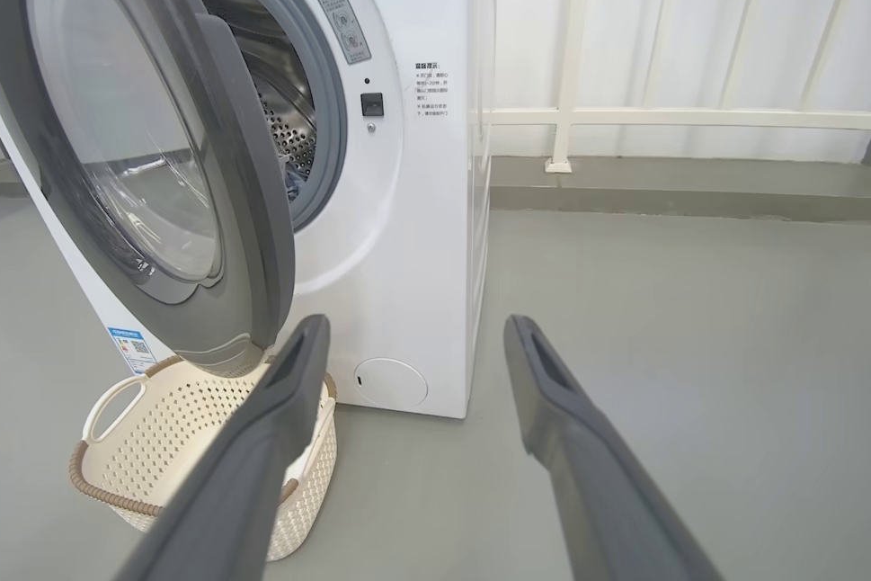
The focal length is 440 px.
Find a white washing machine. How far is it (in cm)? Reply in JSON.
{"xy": [234, 80], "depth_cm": 22.4}
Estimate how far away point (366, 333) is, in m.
0.548
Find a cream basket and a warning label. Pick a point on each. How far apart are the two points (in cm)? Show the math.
Cream basket: at (129, 465), depth: about 53.8 cm
Warning label: at (429, 74), depth: about 37.1 cm
Gap in the image plane: about 54.6 cm
Depth gap = 53.8 - 37.1 = 16.7 cm
Straight-line distance = sqrt(gap in the image plane^2 + depth gap^2) = sqrt(54.6^2 + 16.7^2) = 57.1 cm
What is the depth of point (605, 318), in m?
0.775
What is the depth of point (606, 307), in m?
0.801
